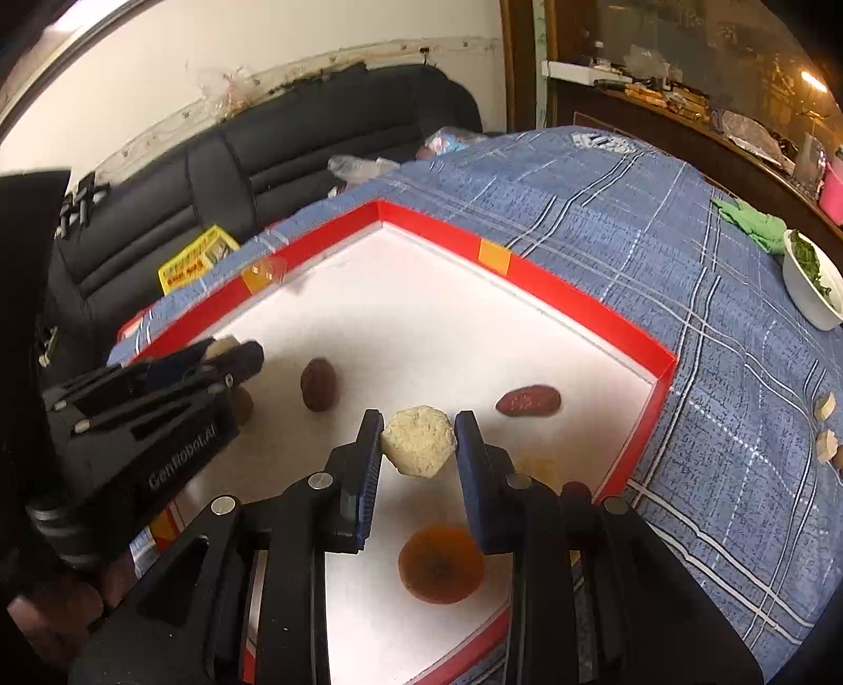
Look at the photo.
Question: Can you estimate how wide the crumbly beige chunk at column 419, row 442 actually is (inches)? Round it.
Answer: approximately 1 inch

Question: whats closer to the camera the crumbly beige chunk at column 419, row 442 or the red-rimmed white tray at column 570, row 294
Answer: the crumbly beige chunk

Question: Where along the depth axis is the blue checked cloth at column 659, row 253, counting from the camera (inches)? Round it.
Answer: approximately 9 inches

